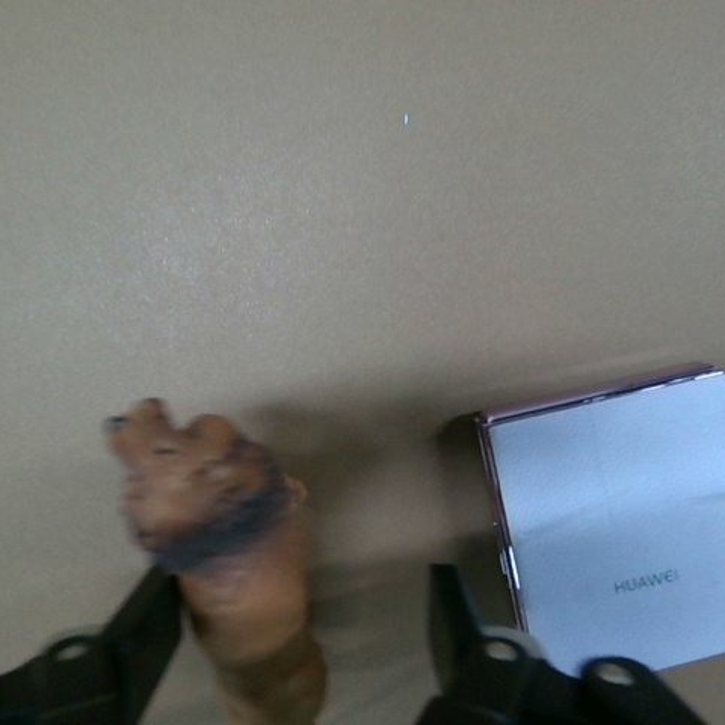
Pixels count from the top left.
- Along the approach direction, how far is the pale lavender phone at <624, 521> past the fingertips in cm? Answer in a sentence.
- Depth-wise, along the approach, the pale lavender phone at <624, 521> lies in front of the fingers by 0.7 centimeters.
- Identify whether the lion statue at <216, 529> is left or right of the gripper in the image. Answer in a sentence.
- With the gripper as reference, the lion statue at <216, 529> sits to the left.
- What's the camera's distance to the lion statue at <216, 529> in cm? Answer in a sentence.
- The distance between the lens and the lion statue at <216, 529> is 12.3 centimeters.
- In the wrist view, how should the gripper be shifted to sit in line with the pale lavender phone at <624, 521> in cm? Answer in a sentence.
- Aligning the claw with the pale lavender phone at <624, 521> in the gripper frame takes 9.3 centimeters to the right and 1.7 centimeters up.
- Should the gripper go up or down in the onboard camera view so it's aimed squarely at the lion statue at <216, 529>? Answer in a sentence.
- From the wrist cam's viewpoint, getting the tool on the lion statue at <216, 529> means going up.
